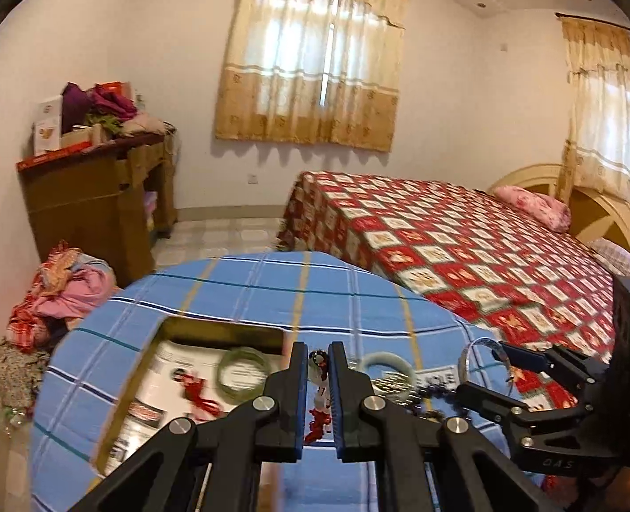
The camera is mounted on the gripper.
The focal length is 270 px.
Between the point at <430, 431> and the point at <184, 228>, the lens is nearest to the point at <430, 431>.
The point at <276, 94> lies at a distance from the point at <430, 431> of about 2.19 m.
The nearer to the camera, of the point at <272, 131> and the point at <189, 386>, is the point at <189, 386>.
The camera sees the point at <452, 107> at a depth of 2.15 m.
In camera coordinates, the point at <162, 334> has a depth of 0.27 m.
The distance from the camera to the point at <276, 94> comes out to 1.80 m.
